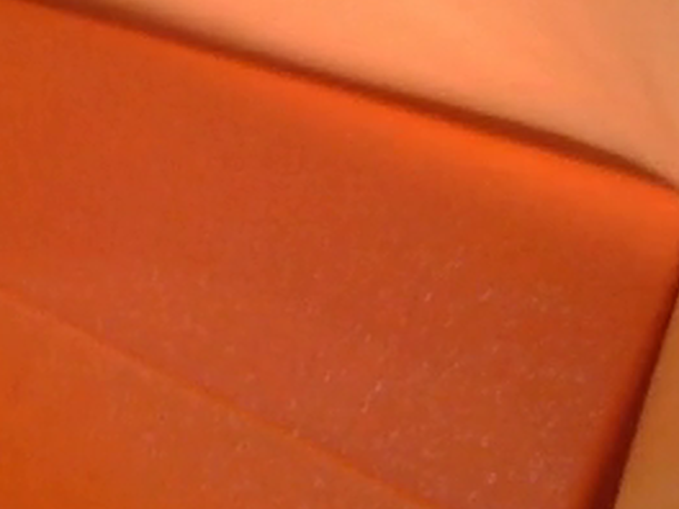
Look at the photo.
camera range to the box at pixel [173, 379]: 10.9 cm.
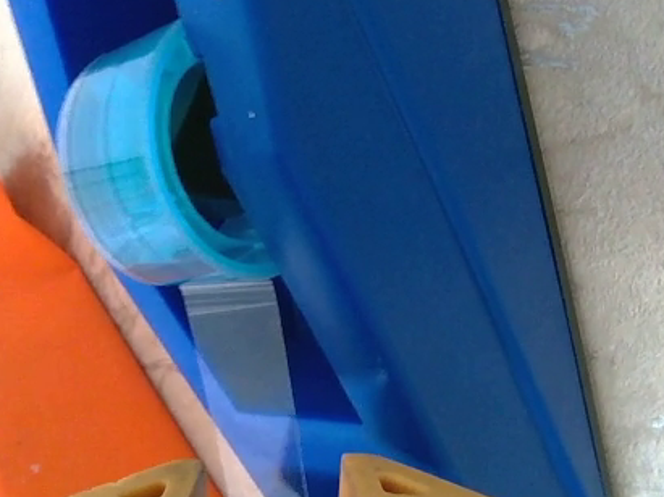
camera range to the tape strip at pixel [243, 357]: 9.1 cm.
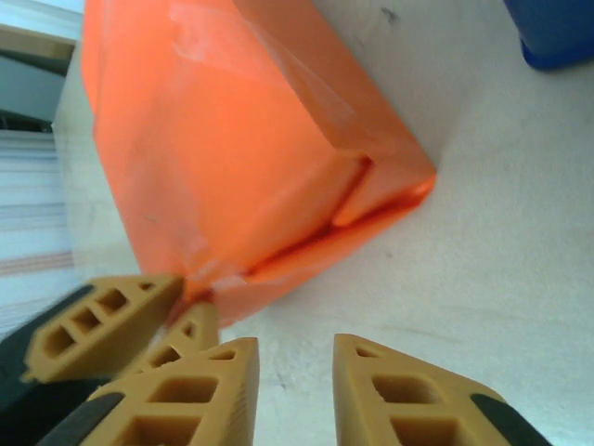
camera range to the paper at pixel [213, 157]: 13.0 cm.
